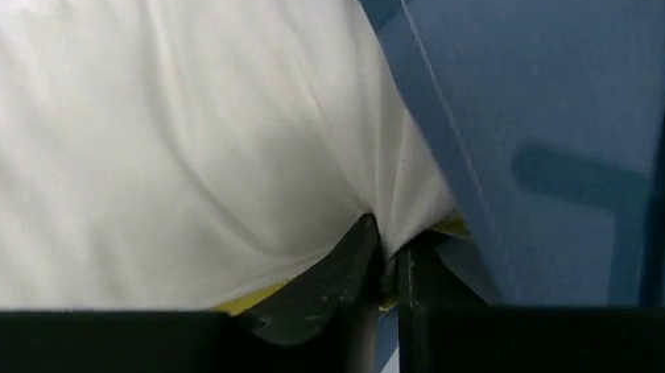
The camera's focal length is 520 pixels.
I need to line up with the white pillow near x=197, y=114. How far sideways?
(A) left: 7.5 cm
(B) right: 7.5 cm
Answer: A
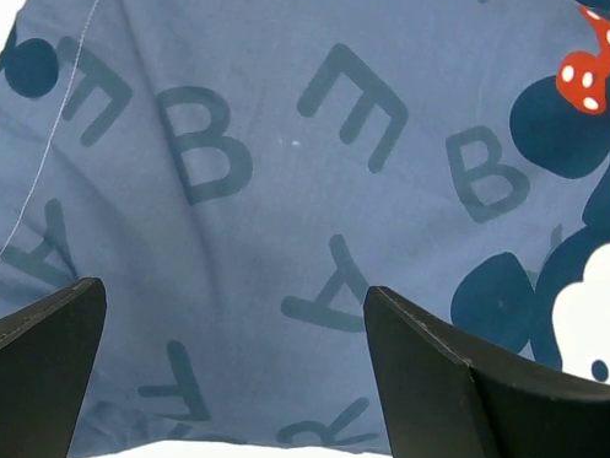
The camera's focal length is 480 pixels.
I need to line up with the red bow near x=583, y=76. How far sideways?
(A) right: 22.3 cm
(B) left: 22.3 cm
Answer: A
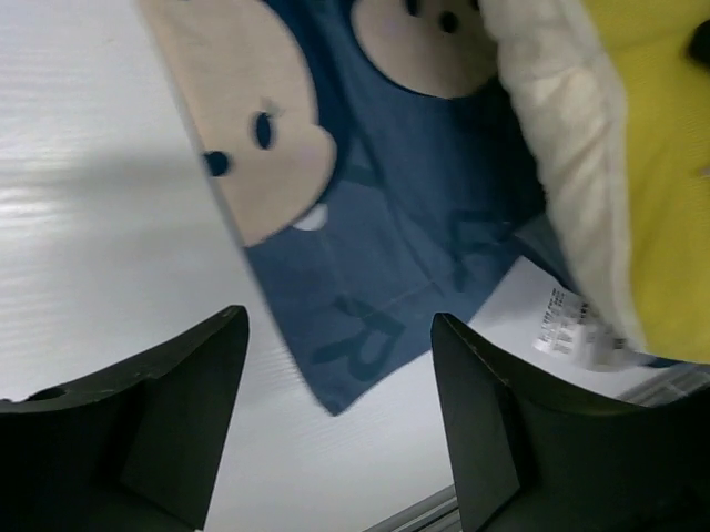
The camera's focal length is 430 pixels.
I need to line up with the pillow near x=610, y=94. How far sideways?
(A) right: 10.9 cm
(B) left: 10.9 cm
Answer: A
